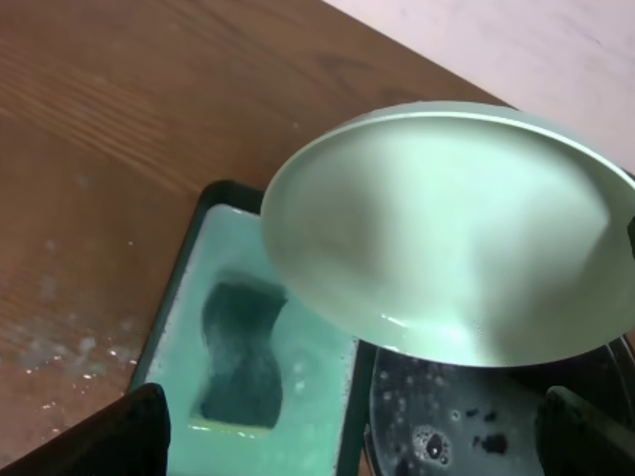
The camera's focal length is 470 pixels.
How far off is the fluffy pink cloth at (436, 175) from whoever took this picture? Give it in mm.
No fluffy pink cloth in view, so I can't say.

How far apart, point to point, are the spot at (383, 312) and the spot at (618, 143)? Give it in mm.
~563 mm

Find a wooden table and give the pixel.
(16, 345)

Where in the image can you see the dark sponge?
(243, 352)

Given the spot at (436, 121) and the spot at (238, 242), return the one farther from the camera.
the spot at (238, 242)

